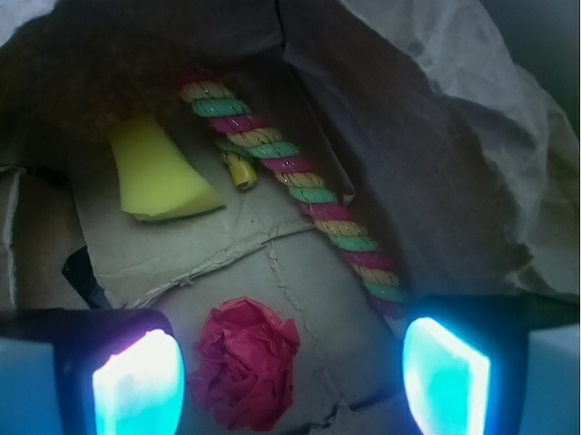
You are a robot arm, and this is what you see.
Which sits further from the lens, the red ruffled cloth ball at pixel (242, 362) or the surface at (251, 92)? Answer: The surface at (251, 92)
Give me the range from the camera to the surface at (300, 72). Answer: 185mm
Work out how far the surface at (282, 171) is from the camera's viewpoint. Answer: 160mm
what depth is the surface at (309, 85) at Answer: 186mm
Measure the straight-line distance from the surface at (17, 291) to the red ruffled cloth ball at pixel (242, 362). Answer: 104mm
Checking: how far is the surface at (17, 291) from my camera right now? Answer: 121mm
